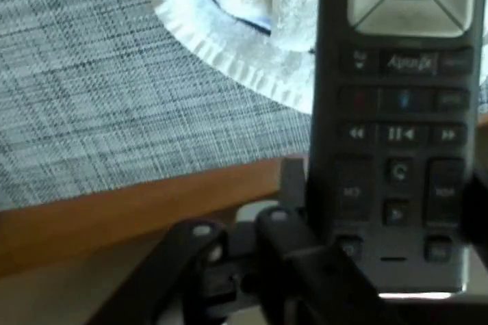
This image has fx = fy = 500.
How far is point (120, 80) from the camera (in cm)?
32.8
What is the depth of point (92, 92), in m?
0.332
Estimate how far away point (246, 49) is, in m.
0.304
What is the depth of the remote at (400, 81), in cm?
14.1
